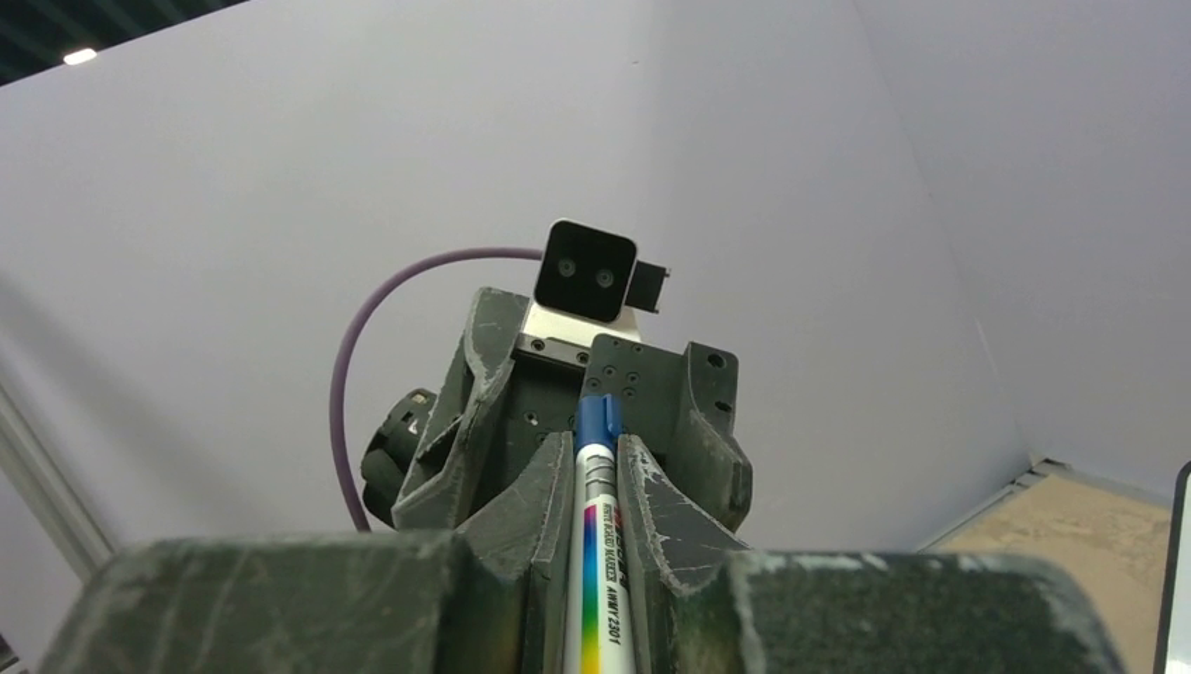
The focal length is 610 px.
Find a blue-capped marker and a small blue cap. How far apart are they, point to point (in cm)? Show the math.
Blue-capped marker: at (601, 646), depth ≈ 7.6 cm
Small blue cap: at (597, 420), depth ≈ 14.3 cm
Difference across the image ≈ 2.0 cm
Depth difference = 14.3 - 7.6 = 6.7 cm
Total distance = √(difference across the image² + depth difference²) = √(2.0² + 6.7²) = 7.0 cm
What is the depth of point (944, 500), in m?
0.82
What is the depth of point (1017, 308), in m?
0.75
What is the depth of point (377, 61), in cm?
65.2
